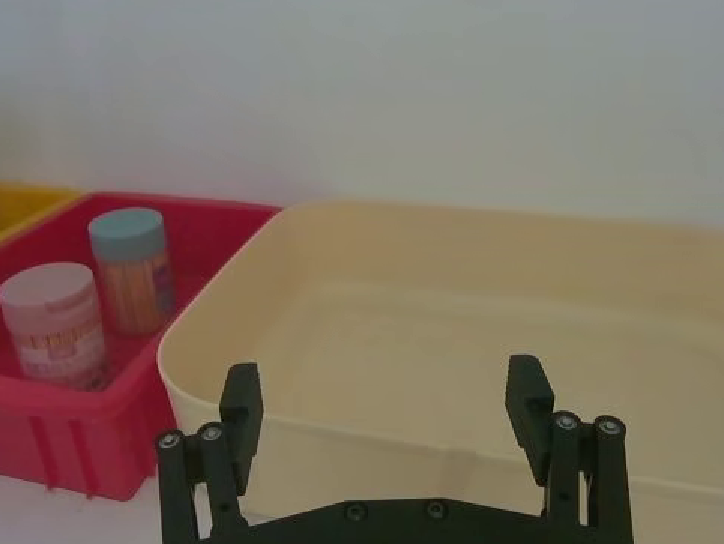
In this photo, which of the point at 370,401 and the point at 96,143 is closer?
the point at 370,401

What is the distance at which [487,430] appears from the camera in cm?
34.6

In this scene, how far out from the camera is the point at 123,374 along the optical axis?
276 millimetres

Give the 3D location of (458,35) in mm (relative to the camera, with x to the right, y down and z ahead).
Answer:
(66, -160, 393)

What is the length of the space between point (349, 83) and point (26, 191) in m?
0.288

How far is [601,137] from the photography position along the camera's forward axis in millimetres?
398

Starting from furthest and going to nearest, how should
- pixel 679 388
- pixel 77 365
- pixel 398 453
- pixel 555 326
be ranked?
1. pixel 555 326
2. pixel 679 388
3. pixel 77 365
4. pixel 398 453

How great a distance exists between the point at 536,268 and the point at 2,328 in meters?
0.379

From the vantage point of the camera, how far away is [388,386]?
379 mm

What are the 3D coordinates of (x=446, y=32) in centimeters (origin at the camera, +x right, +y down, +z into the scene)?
(5.8, -16.3, 39.4)

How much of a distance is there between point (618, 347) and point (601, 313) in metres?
0.037

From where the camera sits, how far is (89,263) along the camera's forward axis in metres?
0.456

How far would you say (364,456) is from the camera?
0.701 feet

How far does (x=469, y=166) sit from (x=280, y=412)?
22.0 cm

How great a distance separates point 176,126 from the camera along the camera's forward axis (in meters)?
0.491

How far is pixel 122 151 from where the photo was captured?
516 millimetres

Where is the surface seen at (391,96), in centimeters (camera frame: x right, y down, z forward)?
(2.1, -12.8, 42.6)

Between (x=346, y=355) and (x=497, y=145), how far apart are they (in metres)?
0.184

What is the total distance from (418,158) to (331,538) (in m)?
0.363

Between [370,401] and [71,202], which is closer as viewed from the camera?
[370,401]

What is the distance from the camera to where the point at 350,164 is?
461 mm

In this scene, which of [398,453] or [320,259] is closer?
[398,453]

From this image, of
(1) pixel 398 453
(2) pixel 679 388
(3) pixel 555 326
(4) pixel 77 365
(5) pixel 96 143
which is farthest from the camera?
(5) pixel 96 143
